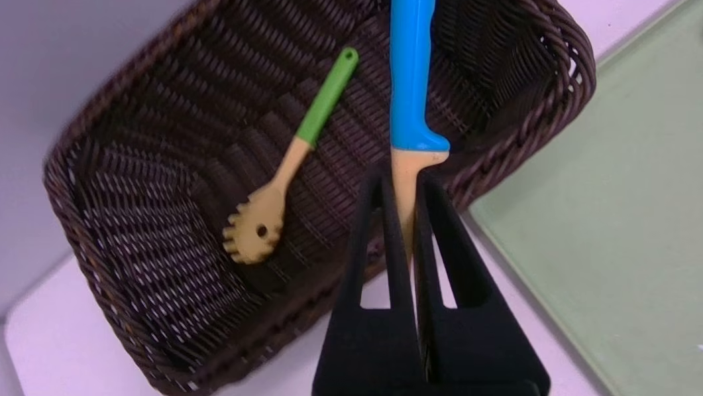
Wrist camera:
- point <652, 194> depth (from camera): 0.26m.
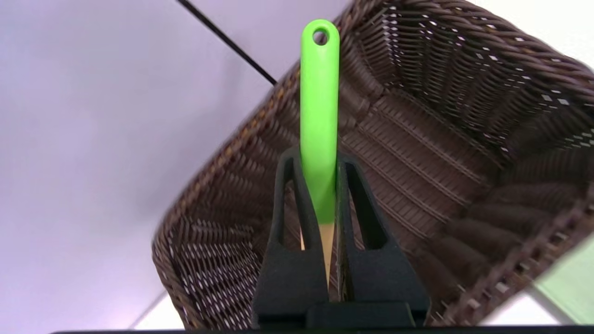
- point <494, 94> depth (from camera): 0.20m.
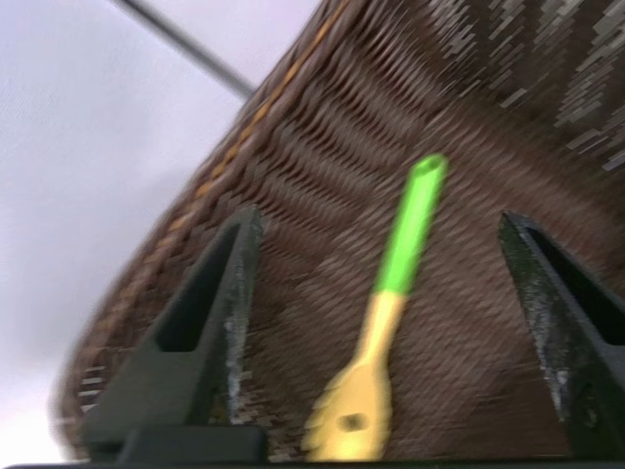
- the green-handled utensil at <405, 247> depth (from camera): 0.23m.
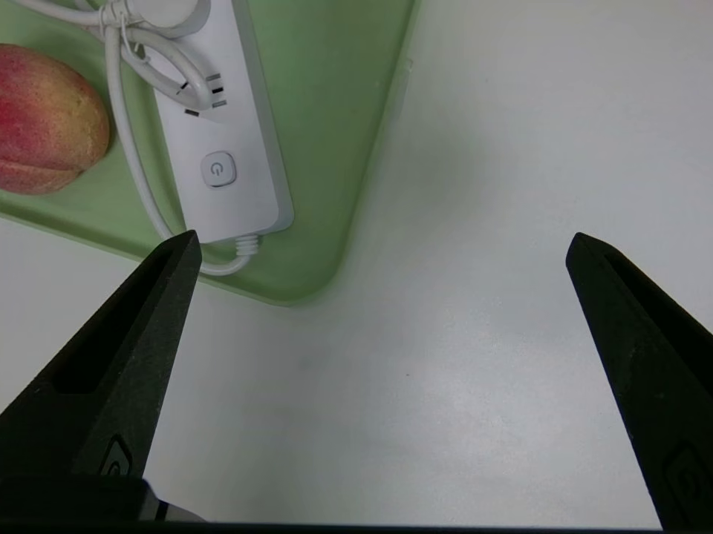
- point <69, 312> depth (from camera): 0.28m.
